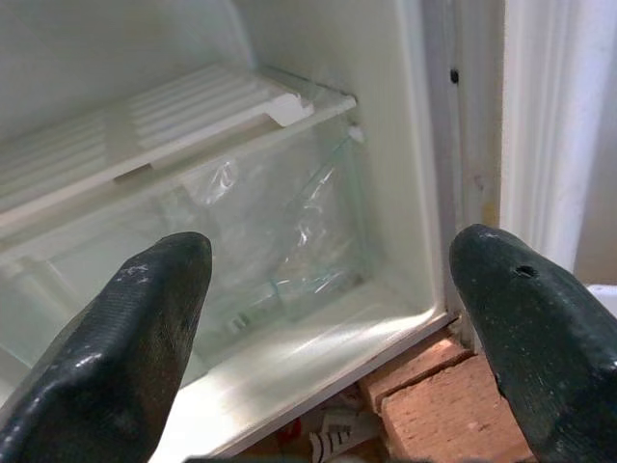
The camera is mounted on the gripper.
Looking at the spot at pixel <521, 139> and the spot at pixel <237, 374>, the one further back is the spot at pixel <237, 374>.
The spot at pixel <57, 365> and the spot at pixel <216, 361> sit about 403 mm from each other.
Of the spot at pixel <57, 365> and the spot at pixel <572, 236>, the lower depth value goes to the spot at pixel <57, 365>.
The additional distance from the camera to the spot at pixel <318, 334>, beyond the spot at pixel <480, 283>, is 351 mm.
